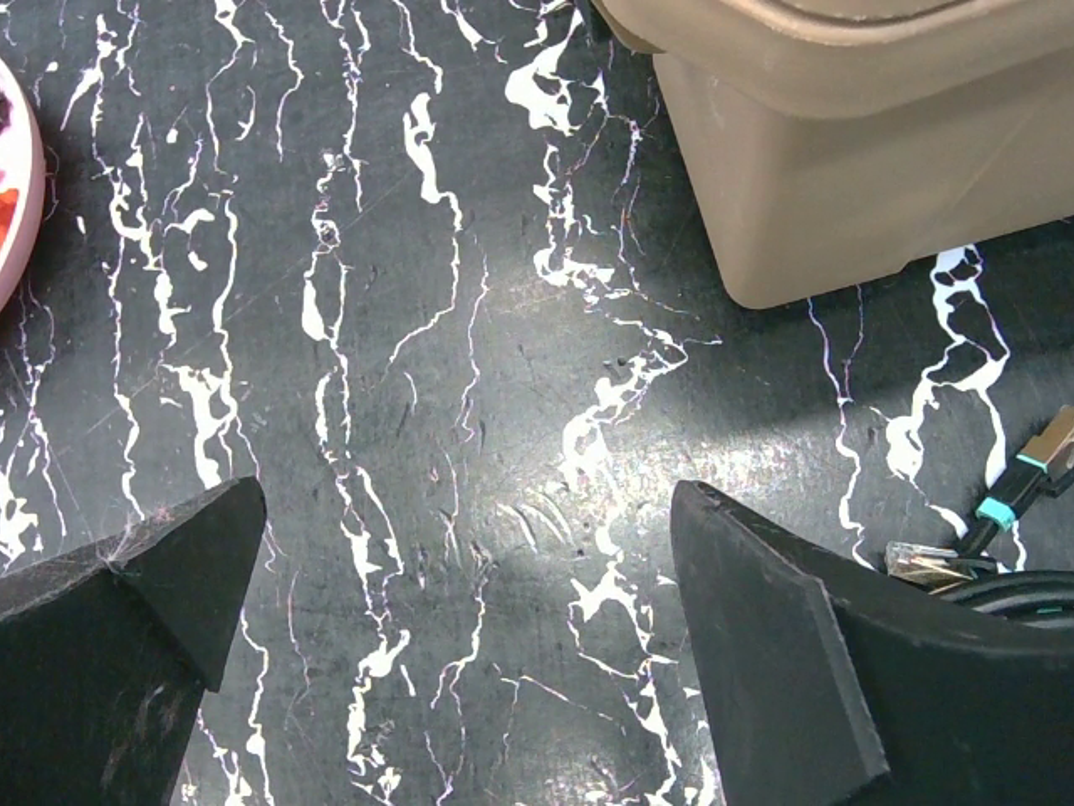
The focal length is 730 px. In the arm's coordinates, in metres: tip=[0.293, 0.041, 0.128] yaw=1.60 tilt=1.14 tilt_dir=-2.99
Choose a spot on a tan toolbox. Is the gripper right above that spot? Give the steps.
Tan toolbox: pixel (903, 126)
Going straight down, the gripper lands at: (555, 540)
Error right in the picture ≈ 0.094 m
Error up in the picture ≈ 0.071 m
Picture right, in the arm's axes = (cos(yaw), sin(yaw)) = (cos(1.60), sin(1.60)) = (-0.029, 1.000)
Picture up, in the arm's axes = (-sin(yaw), cos(yaw)) = (-1.000, -0.029)
Move = error right × picture right + error up × picture up = 0.094 × (-0.029, 1.000) + 0.071 × (-1.000, -0.029) = (-0.074, 0.092) m
New position = tip + move = (0.293, 0.041) + (-0.074, 0.092) = (0.219, 0.133) m
Length of the move = √((-0.074)² + 0.092²) = 0.118 m
Lined up (within 0.02 m)? 0.118 ≥ 0.02, so no
